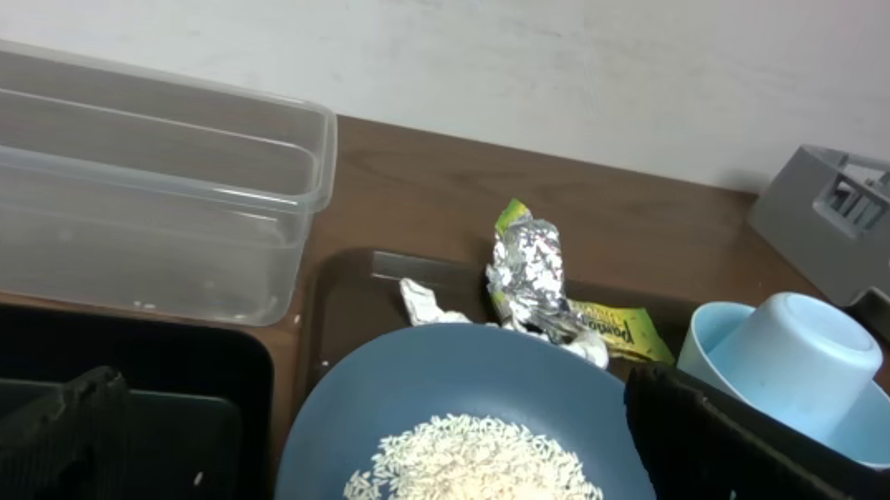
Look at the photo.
In a left-right flipped copy of this image, is the gripper to the right or left of the foil wrapper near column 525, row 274? Format: JSON -> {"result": "right"}
Which half of a non-mirrored copy of this photo contains the part of the light-blue bowl near column 866, row 436, left or right? Format: JSON -> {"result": "right"}
After a top-bottom mirror of this image, would the part of the light-blue bowl near column 866, row 436 sit in the right or left half? Format: JSON -> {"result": "right"}
